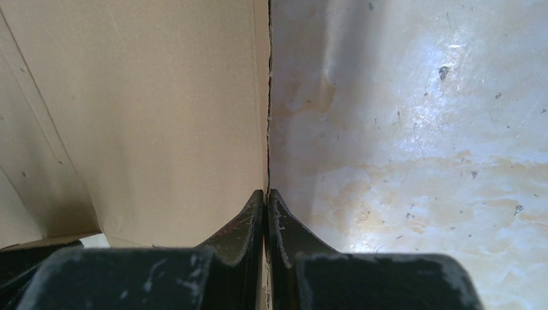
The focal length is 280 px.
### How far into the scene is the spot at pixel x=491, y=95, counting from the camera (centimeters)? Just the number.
12.4

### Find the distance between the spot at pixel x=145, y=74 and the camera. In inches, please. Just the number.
6.9

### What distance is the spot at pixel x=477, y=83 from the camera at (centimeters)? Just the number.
12.4

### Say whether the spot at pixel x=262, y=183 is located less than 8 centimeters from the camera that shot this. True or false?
false

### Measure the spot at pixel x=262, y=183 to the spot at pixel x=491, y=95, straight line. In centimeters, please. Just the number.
13.1

